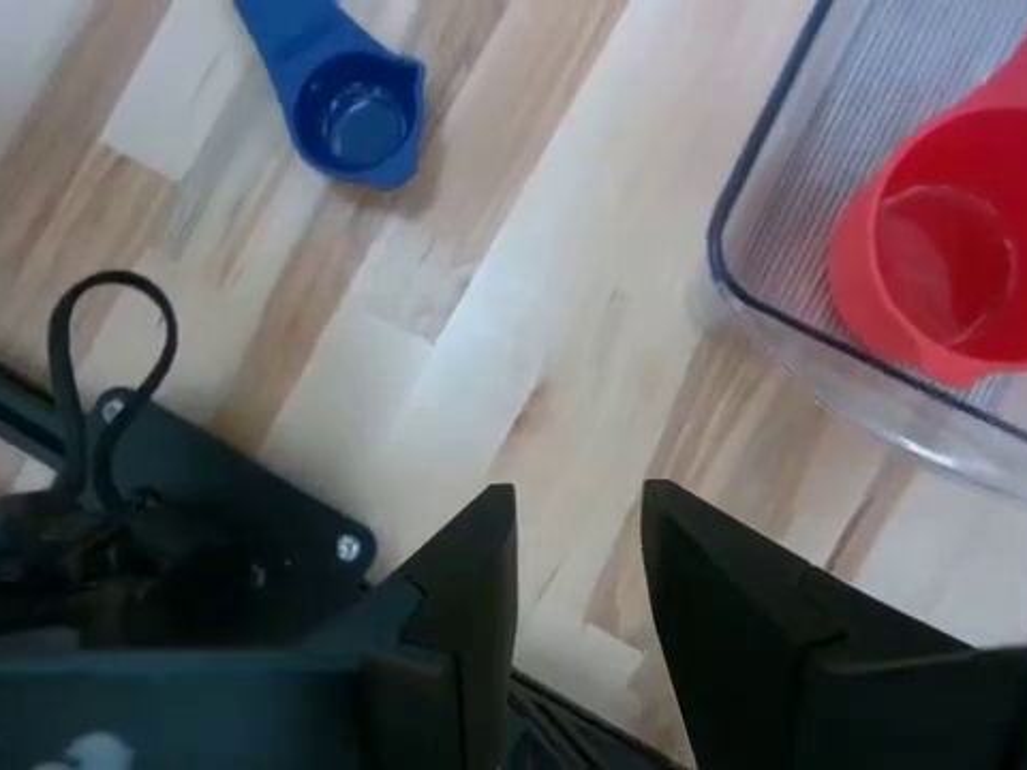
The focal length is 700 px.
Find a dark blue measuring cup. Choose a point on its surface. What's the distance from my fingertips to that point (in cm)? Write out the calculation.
Where the fingertips would meet: pixel (577, 513), depth ≈ 11.0 cm
Dark blue measuring cup: pixel (347, 86), depth ≈ 27.9 cm
Forward = object depth - fingertip depth = 27.9 - 11.0 = 16.9 cm
Right of the fingertips ≈ -7.7 cm
Down from the fingertips ≈ -14.3 cm
Total distance = √(forward² + right² + down²) = √(16.9² + (-7.7)² + (-14.3)²) = 23.4 cm
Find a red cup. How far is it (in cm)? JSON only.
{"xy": [993, 234], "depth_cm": 25.4}
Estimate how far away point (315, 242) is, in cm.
29.0
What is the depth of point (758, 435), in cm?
27.4
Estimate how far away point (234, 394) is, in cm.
29.0
